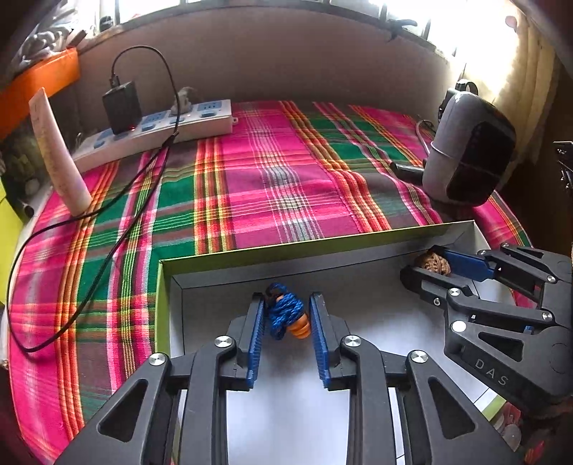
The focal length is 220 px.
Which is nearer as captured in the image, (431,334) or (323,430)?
(323,430)

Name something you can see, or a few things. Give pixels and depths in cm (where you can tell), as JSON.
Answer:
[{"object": "white power strip", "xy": [154, 129], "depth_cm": 21.0}, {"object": "pale tube", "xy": [57, 157]}, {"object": "black charger", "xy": [122, 107], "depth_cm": 18.3}, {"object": "blue-and-orange knot", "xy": [287, 317], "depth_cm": 10.5}, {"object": "white tray", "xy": [376, 283], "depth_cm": 14.2}]

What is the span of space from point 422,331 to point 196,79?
1.617 feet

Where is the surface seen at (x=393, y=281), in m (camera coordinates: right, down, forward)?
(0.076, 0.028, 0.143)

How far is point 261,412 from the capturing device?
92 mm

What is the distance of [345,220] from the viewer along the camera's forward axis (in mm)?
175

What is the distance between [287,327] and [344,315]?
0.040m

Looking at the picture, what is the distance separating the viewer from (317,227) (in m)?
0.167

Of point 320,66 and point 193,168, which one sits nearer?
point 193,168

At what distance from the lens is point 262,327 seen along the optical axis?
0.341ft

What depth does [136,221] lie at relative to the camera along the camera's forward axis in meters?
0.159

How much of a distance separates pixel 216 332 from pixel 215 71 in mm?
432

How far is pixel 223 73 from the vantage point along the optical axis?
31.4 cm

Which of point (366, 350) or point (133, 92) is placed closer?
point (366, 350)

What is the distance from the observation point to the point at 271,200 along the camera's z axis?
0.589ft

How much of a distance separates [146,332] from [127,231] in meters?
0.088

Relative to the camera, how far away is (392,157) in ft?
0.824

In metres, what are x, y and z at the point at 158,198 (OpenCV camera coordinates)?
(-0.116, -0.041, 0.174)
